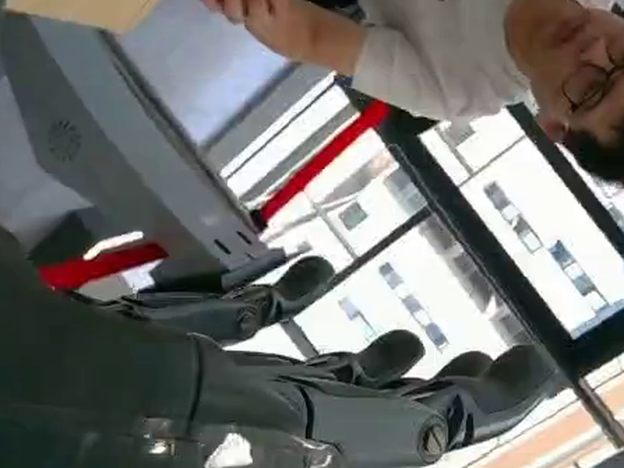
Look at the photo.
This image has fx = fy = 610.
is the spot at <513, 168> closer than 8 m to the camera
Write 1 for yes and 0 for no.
1

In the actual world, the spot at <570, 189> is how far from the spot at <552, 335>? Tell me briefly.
Roughly 0.85 m.

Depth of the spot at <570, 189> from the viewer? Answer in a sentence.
I'd say 3.24 m.

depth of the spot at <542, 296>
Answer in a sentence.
It's 3.42 m away.

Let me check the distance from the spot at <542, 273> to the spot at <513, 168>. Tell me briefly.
Roughly 0.64 m.

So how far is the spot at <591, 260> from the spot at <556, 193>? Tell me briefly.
Approximately 0.43 m.

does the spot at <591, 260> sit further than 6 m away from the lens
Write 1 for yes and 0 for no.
0

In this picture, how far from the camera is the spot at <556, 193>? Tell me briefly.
About 3.31 m from the camera.

